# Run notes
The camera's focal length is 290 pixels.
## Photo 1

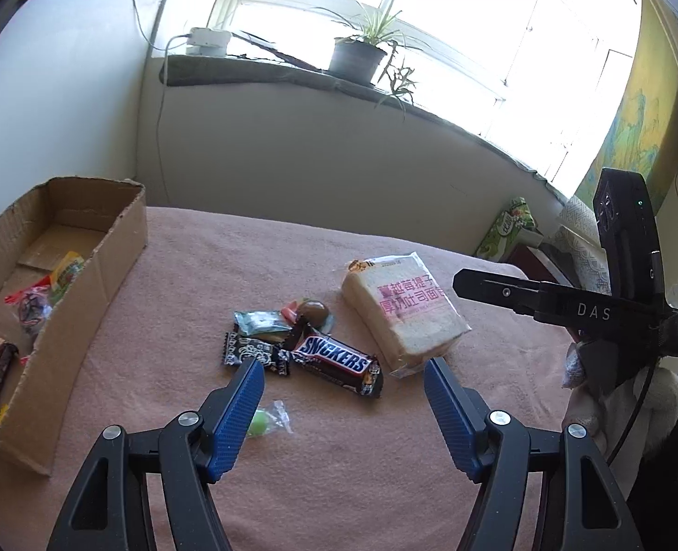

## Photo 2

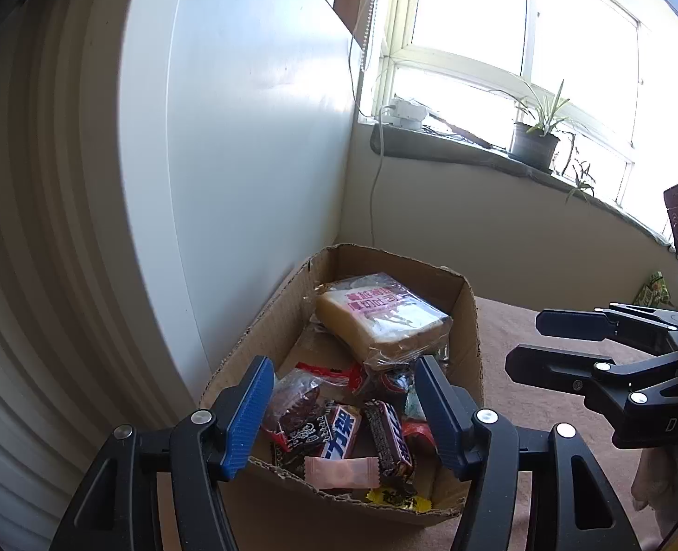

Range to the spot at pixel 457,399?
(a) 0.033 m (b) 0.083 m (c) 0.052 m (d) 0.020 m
b
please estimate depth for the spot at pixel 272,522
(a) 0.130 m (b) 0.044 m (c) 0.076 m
a
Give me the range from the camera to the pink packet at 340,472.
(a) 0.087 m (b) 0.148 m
b
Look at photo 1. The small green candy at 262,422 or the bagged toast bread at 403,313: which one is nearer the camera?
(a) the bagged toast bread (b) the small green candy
b
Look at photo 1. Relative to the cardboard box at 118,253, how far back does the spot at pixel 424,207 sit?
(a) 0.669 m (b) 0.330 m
a
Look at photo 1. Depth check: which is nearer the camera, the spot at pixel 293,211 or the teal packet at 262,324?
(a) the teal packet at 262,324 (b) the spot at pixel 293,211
a
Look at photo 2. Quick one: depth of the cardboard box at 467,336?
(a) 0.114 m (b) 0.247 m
b
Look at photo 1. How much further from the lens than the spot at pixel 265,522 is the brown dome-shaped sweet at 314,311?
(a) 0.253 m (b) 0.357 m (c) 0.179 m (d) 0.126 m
d
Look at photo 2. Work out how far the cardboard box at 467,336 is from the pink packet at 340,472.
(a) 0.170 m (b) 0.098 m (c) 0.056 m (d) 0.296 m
a
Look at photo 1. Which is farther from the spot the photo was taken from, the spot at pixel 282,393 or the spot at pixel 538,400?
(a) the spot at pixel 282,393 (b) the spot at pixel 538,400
b
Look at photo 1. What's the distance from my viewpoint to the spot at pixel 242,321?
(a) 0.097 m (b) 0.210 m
b
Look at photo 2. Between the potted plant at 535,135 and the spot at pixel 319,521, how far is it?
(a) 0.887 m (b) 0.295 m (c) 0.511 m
a
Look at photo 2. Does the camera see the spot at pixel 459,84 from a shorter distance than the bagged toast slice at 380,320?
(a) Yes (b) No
b
